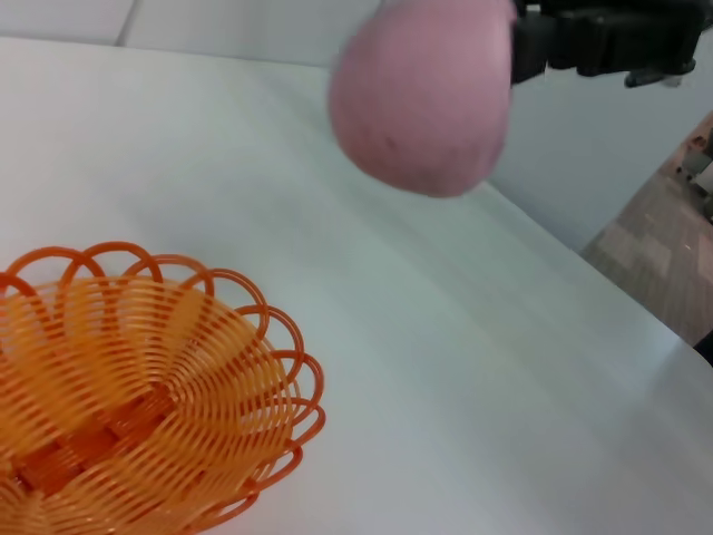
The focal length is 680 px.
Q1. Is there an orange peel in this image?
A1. no

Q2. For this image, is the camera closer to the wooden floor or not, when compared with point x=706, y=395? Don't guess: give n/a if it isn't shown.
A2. no

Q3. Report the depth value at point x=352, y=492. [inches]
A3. 12 in

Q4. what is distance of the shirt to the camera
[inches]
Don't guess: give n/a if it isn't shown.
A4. n/a

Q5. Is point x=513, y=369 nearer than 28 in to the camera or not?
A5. yes

